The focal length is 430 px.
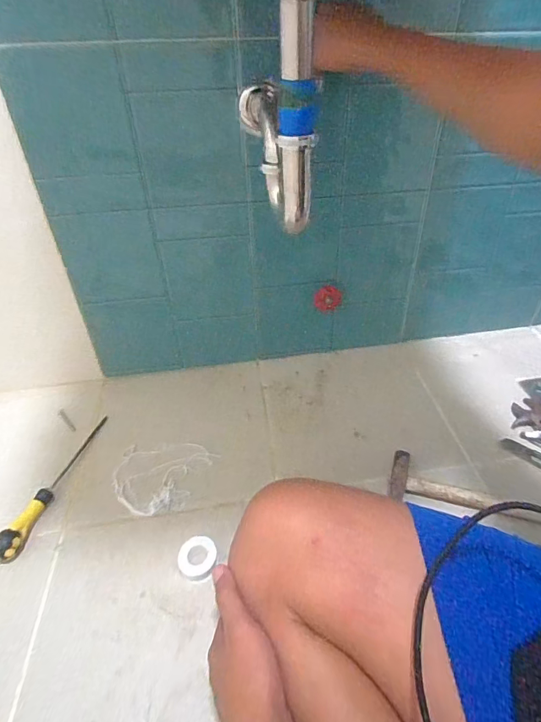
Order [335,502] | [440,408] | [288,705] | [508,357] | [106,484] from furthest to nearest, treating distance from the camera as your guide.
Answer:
[508,357] > [440,408] > [106,484] > [335,502] > [288,705]

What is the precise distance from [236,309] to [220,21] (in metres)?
0.456

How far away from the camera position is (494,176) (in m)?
0.675

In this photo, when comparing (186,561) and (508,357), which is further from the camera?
(508,357)

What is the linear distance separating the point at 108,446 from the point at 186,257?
34.0cm

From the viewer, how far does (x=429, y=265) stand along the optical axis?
819 millimetres

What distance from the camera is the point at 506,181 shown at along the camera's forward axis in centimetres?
68.4

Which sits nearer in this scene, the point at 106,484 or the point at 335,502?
the point at 335,502

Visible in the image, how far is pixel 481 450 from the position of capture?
2.286 feet

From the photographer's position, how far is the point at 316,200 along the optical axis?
0.683 metres

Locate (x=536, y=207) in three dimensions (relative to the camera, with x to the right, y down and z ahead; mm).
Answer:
(489, -284, 730)

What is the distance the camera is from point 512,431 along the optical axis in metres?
0.720

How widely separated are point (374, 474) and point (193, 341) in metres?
0.406

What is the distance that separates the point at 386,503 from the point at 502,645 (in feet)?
0.471

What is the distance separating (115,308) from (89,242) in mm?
125

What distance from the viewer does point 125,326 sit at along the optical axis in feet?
2.557

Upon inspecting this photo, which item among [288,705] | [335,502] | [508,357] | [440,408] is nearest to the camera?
[288,705]

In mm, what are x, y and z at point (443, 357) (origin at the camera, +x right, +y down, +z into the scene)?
(361, -13, 879)

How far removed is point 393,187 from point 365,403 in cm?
38.6

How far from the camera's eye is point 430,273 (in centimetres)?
83.0

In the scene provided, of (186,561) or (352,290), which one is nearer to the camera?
(186,561)

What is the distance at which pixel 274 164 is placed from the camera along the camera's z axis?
1.596 ft

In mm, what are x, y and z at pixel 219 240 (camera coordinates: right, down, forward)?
(-87, -210, 711)
